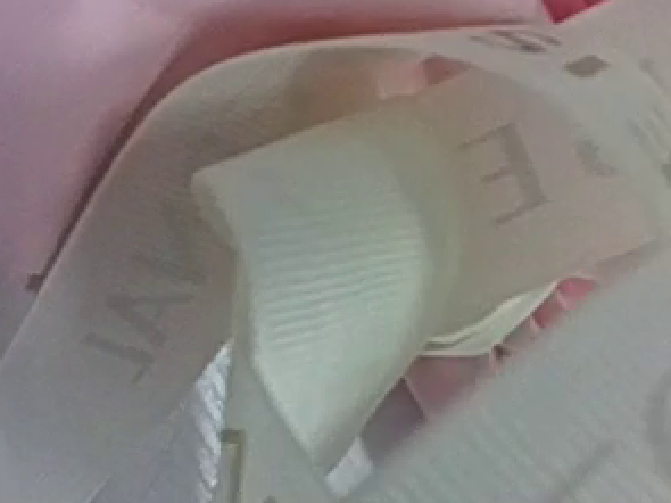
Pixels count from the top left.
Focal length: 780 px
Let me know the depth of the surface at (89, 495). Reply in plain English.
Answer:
The camera sees the surface at (89, 495) at a depth of 12.6cm.
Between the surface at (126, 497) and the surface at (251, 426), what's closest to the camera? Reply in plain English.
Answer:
Depth-wise, of the surface at (126, 497) and the surface at (251, 426), the nearer is the surface at (251, 426).
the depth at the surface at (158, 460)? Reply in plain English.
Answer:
From the viewpoint of this photo, the surface at (158, 460) is 13.3cm away.
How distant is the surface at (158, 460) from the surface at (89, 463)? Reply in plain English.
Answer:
In the real scene, the surface at (89, 463) and the surface at (158, 460) are separated by 1.4cm, point to point.
